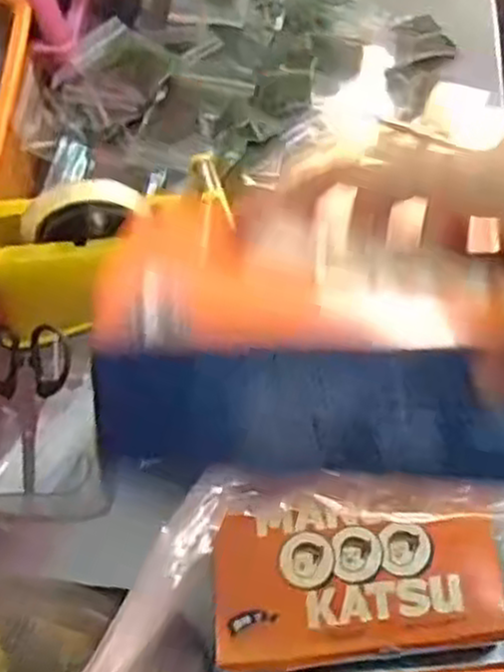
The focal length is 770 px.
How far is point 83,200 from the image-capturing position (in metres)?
0.582

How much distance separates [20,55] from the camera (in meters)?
0.680

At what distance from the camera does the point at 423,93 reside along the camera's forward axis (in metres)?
0.722

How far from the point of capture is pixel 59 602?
455 mm

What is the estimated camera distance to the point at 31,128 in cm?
74.7

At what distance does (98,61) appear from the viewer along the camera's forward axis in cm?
77.0

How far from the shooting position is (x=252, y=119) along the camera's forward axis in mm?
718

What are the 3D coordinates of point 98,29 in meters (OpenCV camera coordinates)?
(-0.142, -0.295, 0.797)

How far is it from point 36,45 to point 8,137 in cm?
14.0

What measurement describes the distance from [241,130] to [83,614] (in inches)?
17.34

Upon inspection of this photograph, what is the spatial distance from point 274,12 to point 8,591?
60.3cm

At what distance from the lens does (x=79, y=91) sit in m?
0.764

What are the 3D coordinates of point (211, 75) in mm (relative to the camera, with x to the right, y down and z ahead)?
(-32, -242, 748)

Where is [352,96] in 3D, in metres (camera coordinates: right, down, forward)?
(0.096, -0.219, 0.716)

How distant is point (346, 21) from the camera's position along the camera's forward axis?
30.17 inches

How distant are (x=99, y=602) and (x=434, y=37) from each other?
592 millimetres
